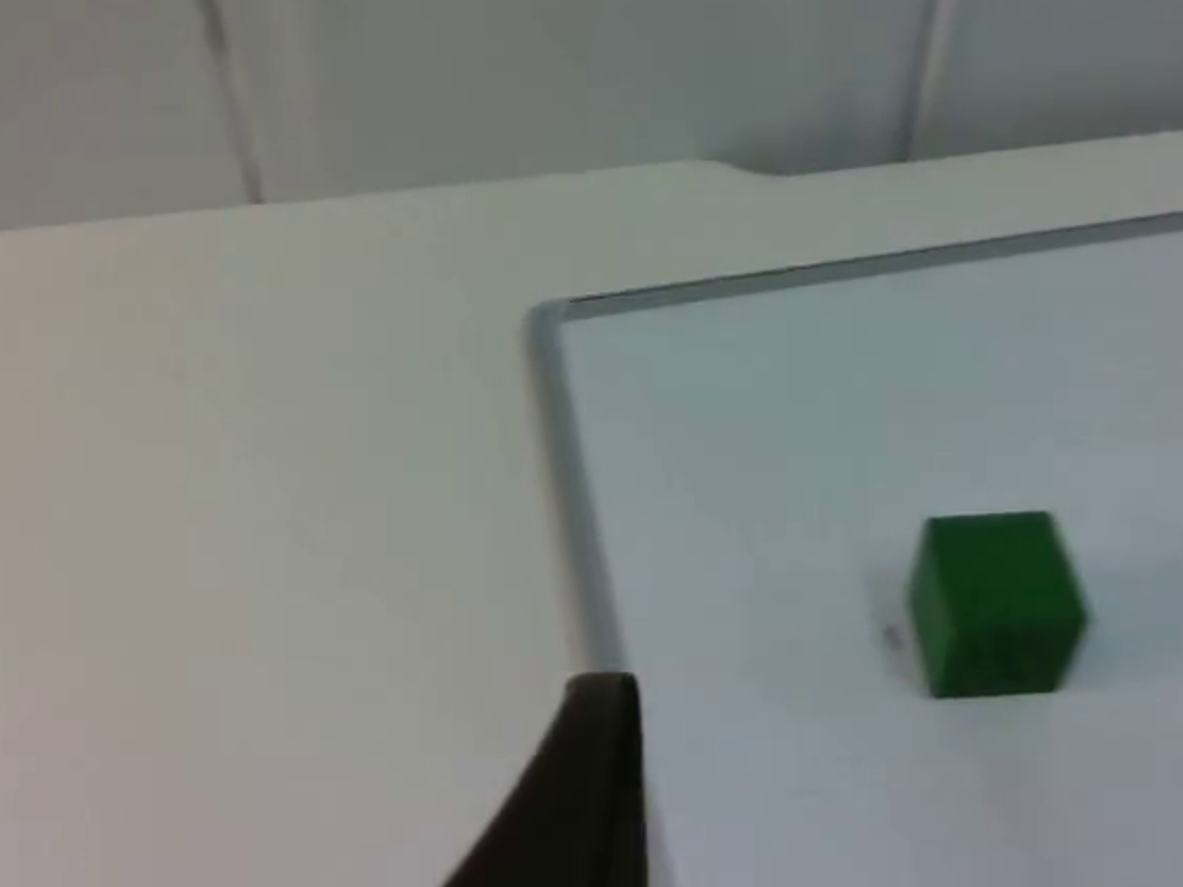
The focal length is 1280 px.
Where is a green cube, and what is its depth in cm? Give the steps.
Position in the image: (994, 604)
Endpoints: (991, 513), (1002, 696)
Size in the image = √((1002 - 991)² + (696 - 513)²) = 183 px
True size ≈ 6.9 cm
Distance = focal length × true size / size in the image = 1280 × 6.9 / 183 = 48.3 cm
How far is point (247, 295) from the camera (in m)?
0.668
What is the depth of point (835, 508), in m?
0.556
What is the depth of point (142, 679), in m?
0.497
